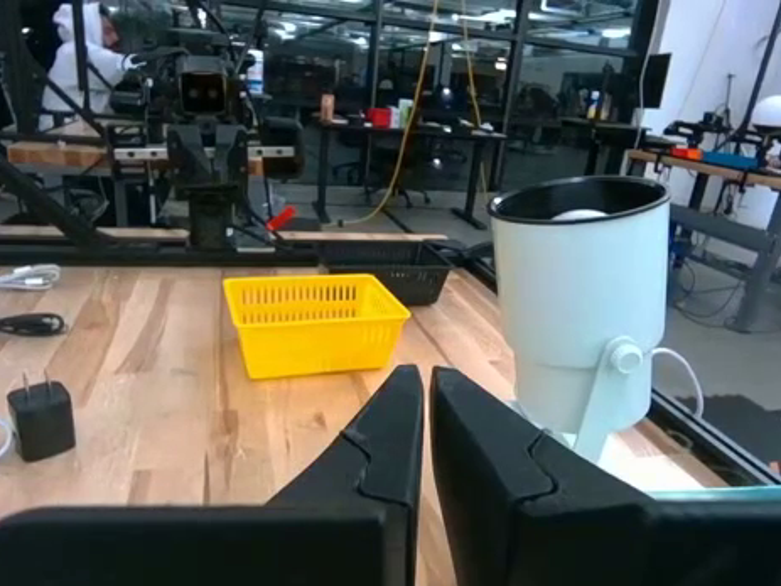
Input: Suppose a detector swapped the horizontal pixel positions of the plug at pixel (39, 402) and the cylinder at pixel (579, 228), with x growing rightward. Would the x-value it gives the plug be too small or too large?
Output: too large
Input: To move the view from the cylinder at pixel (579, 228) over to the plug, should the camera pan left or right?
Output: left
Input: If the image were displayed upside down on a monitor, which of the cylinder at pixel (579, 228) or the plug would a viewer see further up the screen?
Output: the plug
